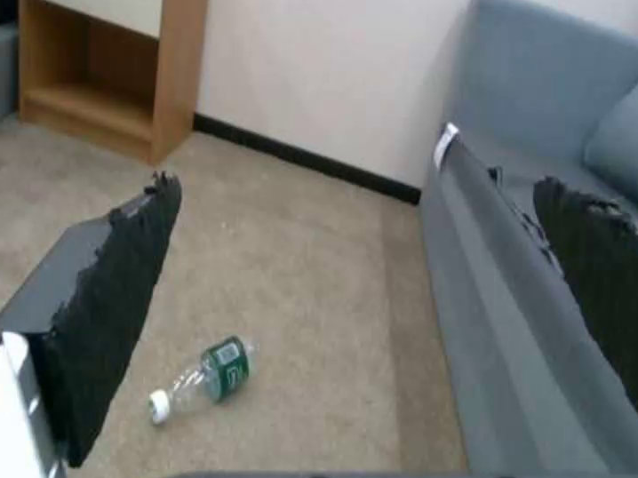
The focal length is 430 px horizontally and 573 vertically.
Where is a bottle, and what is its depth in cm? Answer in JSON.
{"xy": [212, 379], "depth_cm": 66.2}
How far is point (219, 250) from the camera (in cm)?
100.2
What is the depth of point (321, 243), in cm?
114.9
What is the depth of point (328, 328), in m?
0.90
